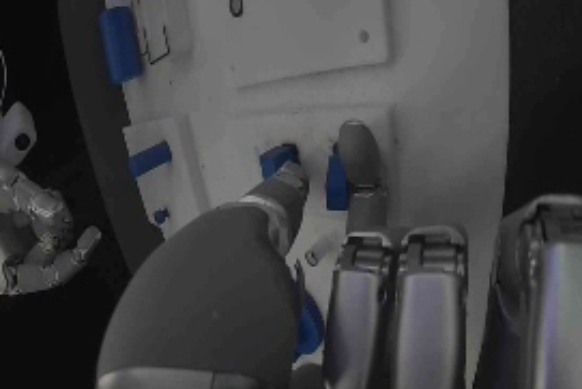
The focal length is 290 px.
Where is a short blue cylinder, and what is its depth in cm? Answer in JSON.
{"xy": [117, 24], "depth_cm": 21.7}
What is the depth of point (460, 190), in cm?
11.9
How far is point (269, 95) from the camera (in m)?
0.17
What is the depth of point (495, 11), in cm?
8.6
